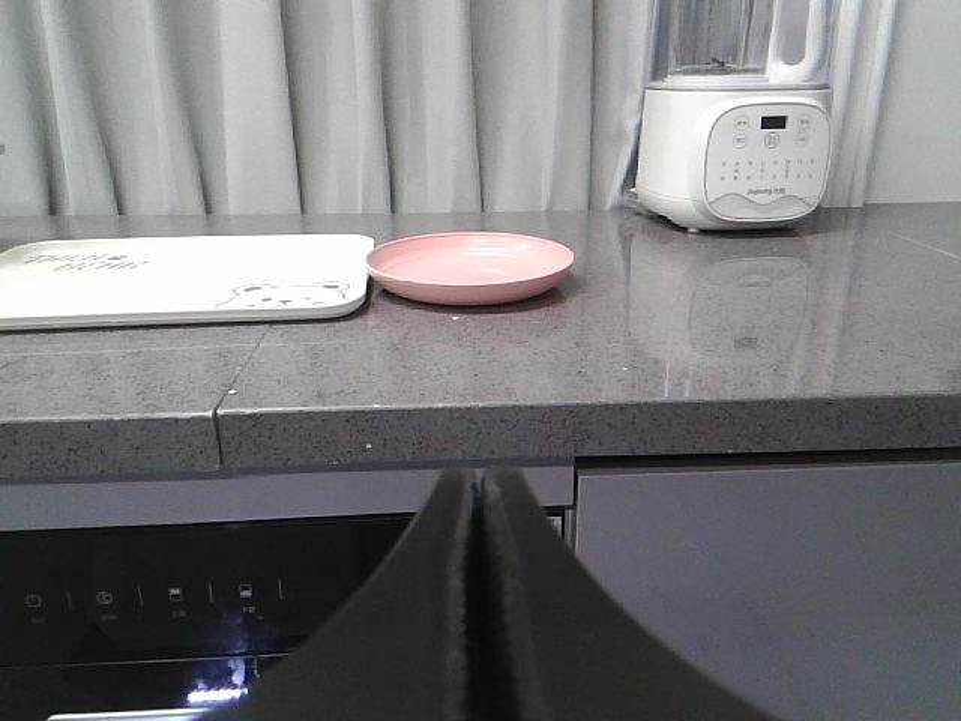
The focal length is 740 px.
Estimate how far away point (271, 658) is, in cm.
52.6
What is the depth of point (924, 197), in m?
1.087
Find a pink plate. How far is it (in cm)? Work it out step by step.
Position in the image: (448, 269)
Opposite edges: (368, 268), (569, 268)
Size in pixels = 569 - 368 = 201 px
True size ≈ 19.0 cm
Distance from the camera = focal length × true size / size in pixels = 740 × 19.0 / 201 = 70.0 cm
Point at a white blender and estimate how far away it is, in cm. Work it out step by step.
Position in the image: (736, 120)
Opposite edges: (643, 115), (828, 115)
Size in pixels = 828 - 643 = 185 px
True size ≈ 21.4 cm
Distance from the camera = focal length × true size / size in pixels = 740 × 21.4 / 185 = 85.6 cm
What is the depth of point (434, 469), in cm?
48.8
